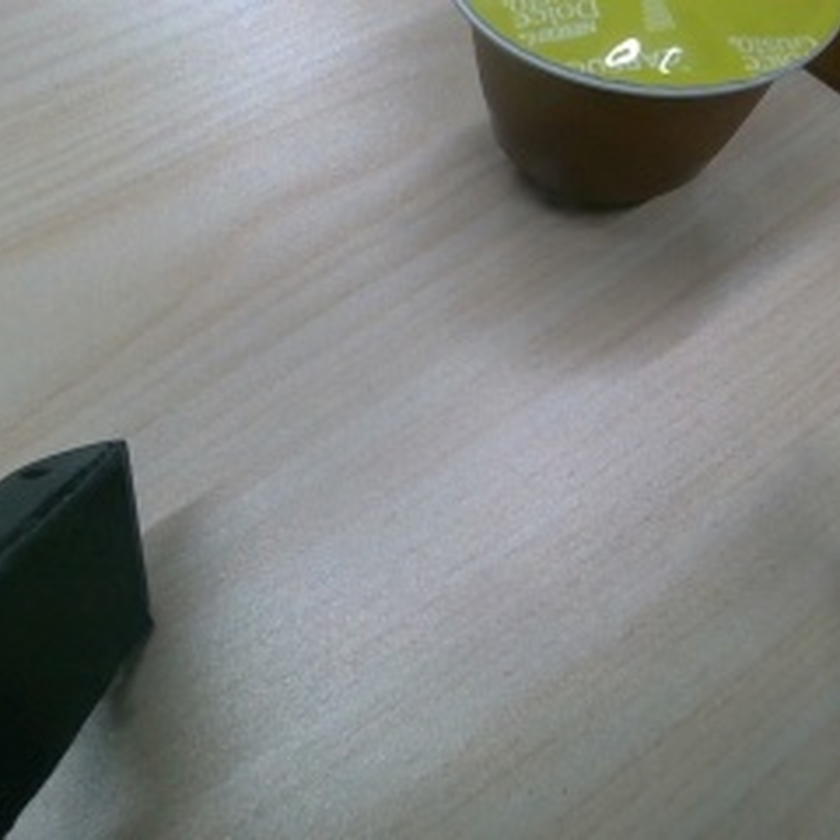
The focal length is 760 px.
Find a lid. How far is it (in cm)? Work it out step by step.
Pixel: (659, 47)
Edge pixels: (505, 47), (824, 47)
Apparent span = 824 − 505 = 319 px
Actual span ≈ 3.9 cm
Depth = focal length × actual span ÷ apparent span = 760 × 3.9 ÷ 319 = 9.3 cm
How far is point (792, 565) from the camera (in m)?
0.10
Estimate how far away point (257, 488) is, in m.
0.11
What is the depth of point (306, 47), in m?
0.15
